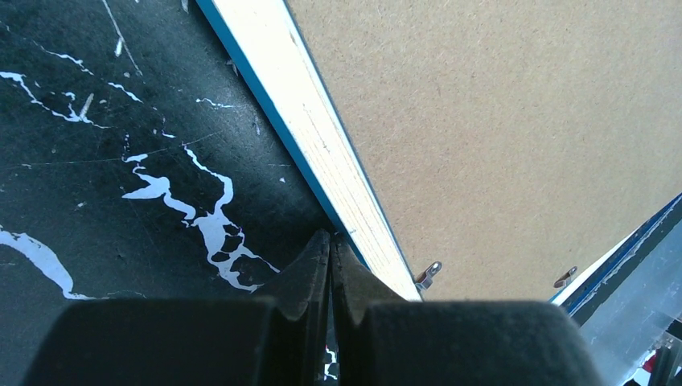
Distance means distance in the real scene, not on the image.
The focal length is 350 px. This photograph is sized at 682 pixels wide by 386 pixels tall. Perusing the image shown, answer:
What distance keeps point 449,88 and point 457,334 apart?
0.406 feet

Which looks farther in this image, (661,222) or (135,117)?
(661,222)

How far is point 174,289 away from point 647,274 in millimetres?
537

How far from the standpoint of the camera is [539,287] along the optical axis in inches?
9.55

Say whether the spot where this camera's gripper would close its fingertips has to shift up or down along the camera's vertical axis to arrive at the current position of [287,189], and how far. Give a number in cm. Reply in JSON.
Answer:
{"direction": "up", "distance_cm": 2.0}

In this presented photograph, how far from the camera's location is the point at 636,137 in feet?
0.702

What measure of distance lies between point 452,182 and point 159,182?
0.120m

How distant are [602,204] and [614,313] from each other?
280 mm

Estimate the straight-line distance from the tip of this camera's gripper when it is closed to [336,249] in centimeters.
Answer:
2.9

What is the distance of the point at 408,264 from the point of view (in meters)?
0.171

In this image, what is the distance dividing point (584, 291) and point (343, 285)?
1.133 ft

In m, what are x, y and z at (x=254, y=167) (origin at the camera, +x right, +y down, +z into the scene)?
(-0.028, -0.010, 0.122)

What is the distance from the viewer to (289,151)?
0.408 feet

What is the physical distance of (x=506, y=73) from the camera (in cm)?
14.6

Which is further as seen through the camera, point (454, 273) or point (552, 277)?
point (552, 277)

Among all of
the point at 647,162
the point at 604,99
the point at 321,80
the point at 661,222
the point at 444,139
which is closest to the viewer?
the point at 321,80

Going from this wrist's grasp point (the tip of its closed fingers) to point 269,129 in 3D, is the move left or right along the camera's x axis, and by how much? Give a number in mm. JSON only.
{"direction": "left", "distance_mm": 20}

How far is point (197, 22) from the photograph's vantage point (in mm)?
97

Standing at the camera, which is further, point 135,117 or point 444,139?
point 444,139

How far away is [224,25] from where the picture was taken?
9.7 centimetres

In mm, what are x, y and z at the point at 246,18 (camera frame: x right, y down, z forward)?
(-25, -50, 98)

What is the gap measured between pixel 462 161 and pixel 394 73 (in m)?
0.056

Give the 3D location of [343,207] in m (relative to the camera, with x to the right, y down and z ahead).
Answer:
(0.003, 0.005, 0.139)

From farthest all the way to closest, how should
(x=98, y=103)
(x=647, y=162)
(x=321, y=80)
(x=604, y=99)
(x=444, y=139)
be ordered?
(x=647, y=162) > (x=604, y=99) > (x=444, y=139) > (x=321, y=80) > (x=98, y=103)

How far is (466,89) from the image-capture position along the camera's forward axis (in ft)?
0.461

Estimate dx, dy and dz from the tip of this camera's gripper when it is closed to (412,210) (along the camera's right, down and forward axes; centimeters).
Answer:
(3.8, -1.1, 0.7)

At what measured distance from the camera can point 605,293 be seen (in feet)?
1.206
